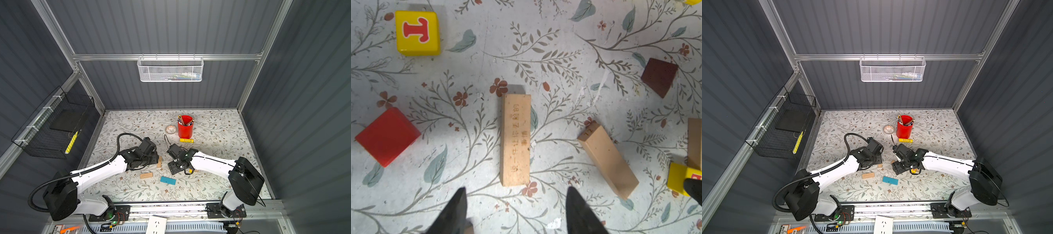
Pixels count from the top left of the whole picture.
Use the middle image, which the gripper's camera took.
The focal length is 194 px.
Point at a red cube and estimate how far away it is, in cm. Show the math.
Location: (388, 136)
Opposite edges: (373, 121), (402, 151)
Size in the image = sqrt((402 - 373)^2 + (151 - 121)^2) = 42 px
True size ≈ 3.0 cm
Depth = focal length * true size / size in the image = 194 * 3.0 / 42 = 13.9 cm
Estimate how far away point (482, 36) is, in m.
0.181
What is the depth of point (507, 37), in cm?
18.7
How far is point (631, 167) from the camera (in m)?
0.221
